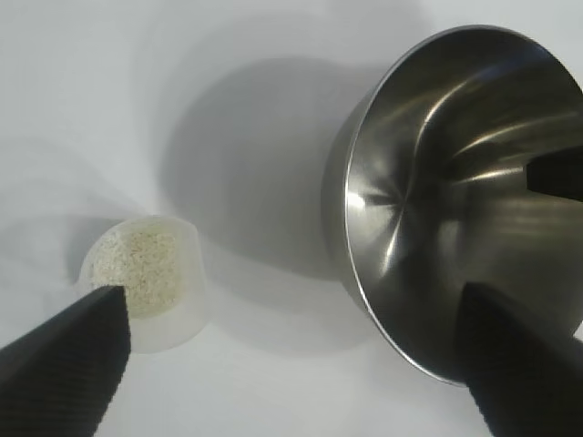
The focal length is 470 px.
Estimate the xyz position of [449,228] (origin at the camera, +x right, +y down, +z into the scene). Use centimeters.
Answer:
(11.9, 1.7, 37.0)

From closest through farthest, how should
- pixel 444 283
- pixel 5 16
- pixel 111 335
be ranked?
pixel 111 335 → pixel 5 16 → pixel 444 283

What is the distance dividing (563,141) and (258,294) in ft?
0.769

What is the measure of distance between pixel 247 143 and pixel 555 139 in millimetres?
212

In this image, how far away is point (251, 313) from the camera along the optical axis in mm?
349

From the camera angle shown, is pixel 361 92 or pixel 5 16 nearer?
pixel 5 16

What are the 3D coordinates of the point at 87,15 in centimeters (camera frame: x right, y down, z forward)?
(-13.9, -12.7, 31.4)

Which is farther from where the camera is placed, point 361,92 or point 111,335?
point 361,92

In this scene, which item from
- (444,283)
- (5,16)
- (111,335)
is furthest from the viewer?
(444,283)

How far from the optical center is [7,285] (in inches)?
11.41

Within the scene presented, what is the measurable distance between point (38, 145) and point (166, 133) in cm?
7.9

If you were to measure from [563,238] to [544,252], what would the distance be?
15 millimetres

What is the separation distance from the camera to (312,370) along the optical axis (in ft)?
1.205

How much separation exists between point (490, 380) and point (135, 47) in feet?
1.003

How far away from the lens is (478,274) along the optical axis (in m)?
0.352

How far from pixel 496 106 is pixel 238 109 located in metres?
0.183

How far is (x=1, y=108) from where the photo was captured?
0.959ft

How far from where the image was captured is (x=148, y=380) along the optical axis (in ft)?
1.049

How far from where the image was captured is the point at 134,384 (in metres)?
0.316

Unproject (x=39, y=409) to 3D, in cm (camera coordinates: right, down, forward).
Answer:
(-4.5, 3.6, 8.4)

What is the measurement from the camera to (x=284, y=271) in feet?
1.182

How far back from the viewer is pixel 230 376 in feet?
1.122
